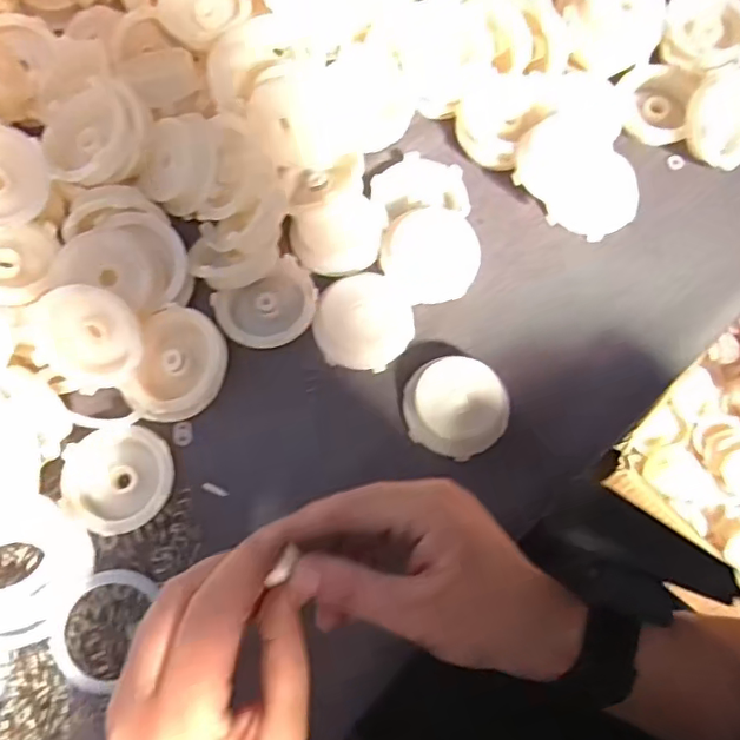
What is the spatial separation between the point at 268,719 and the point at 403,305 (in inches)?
8.60

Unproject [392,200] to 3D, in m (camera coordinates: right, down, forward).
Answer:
(0.013, -0.099, 0.388)

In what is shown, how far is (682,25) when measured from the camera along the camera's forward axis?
1.379 feet

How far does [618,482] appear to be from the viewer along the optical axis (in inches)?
25.47

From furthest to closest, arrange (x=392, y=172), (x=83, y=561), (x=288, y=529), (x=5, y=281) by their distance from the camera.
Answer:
(x=392, y=172) → (x=5, y=281) → (x=83, y=561) → (x=288, y=529)

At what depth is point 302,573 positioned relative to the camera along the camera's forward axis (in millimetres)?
255

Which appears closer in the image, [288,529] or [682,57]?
[288,529]

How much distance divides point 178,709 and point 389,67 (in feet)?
1.166

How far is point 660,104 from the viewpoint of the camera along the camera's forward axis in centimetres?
41.3

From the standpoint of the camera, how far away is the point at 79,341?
33.4 cm

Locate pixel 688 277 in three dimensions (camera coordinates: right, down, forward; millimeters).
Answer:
(185, -54, 386)

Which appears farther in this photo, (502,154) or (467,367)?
(502,154)

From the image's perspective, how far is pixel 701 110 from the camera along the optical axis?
379mm

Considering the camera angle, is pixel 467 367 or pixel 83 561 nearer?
pixel 83 561

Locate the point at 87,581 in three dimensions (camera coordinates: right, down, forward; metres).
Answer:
(-0.132, 0.099, 0.312)

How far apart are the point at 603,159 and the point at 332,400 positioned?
20.7cm

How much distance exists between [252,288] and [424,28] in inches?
7.46

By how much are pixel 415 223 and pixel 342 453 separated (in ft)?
0.445

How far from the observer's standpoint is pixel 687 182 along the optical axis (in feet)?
1.313

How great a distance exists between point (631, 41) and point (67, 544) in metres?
0.416

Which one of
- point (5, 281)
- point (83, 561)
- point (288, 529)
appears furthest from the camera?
point (5, 281)

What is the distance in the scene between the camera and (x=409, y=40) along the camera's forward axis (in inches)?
15.80

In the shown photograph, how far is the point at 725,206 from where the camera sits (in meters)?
0.398
